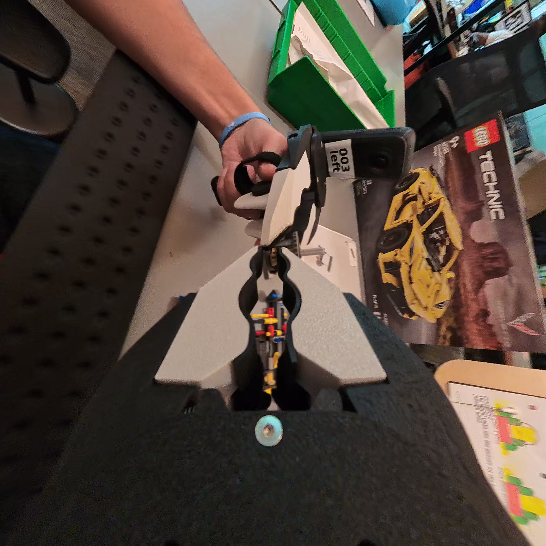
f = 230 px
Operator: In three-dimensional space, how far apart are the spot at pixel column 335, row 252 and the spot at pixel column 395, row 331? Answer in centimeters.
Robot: About 20.6 centimeters.
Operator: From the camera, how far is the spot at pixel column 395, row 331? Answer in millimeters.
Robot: About 476 millimeters.
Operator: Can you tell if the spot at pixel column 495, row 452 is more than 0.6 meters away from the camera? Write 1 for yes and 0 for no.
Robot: 0
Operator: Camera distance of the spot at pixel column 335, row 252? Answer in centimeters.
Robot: About 47.5 centimeters.
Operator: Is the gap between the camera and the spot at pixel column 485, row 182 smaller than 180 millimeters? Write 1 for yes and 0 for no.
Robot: 0
